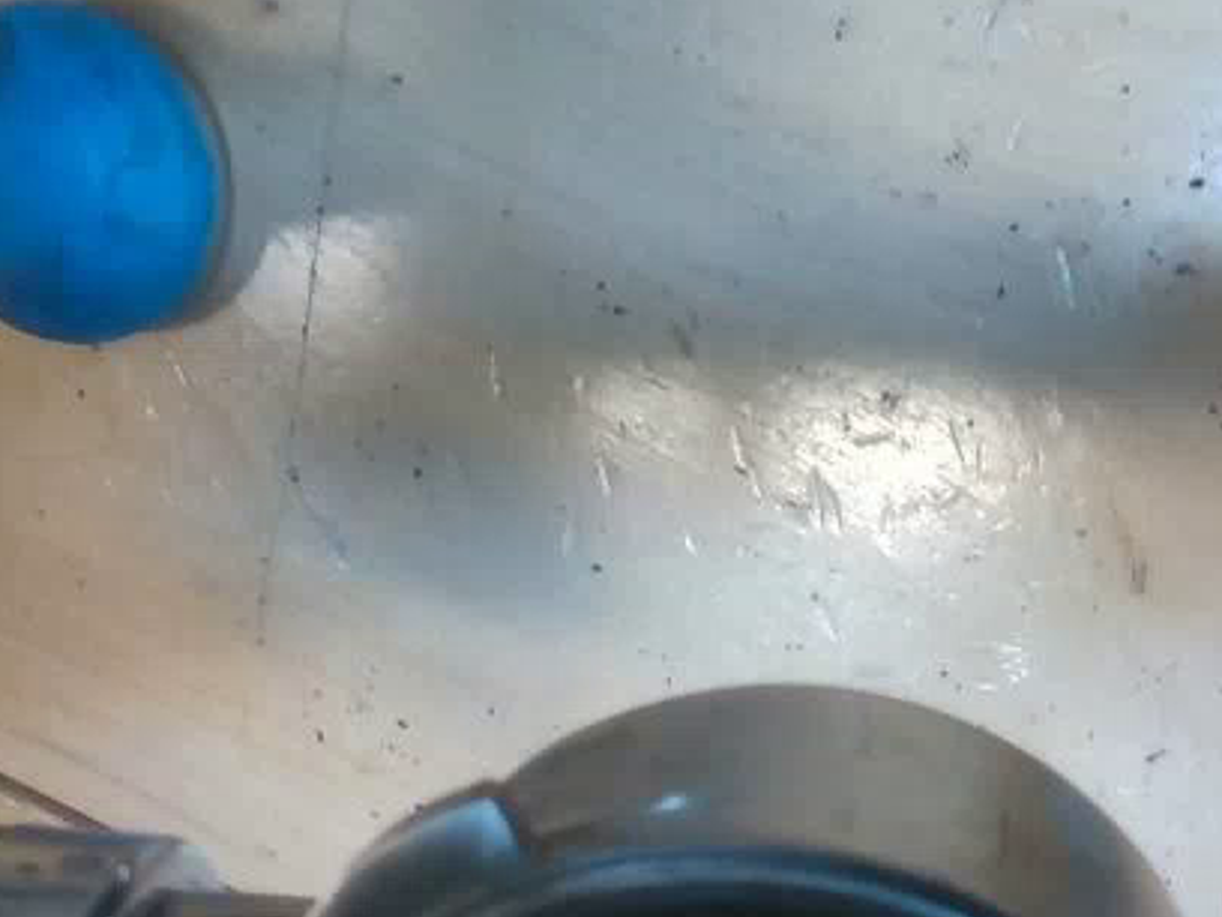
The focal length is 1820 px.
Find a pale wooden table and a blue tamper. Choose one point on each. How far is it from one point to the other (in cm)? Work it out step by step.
Pale wooden table: pixel (950, 385), depth ≈ 24.8 cm
Blue tamper: pixel (37, 160), depth ≈ 25.2 cm
Gap across the image ≈ 12.8 cm
Depth gap = 25.2 - 24.8 = 0.4 cm
Straight-line distance = sqrt(gap across the image^2 + depth gap^2) = sqrt(12.8^2 + 0.4^2) = 12.8 cm
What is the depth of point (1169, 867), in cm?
25.8
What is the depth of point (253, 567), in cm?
30.1
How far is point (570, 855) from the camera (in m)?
0.11
